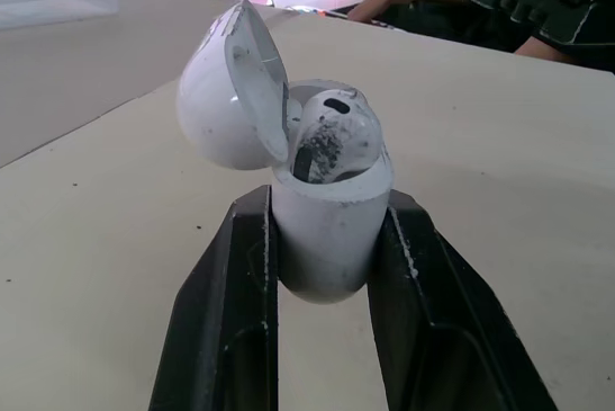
Q: Jaw opening for the earbud seen at (338, 145), in cm?
A: I'd estimate 1.4 cm.
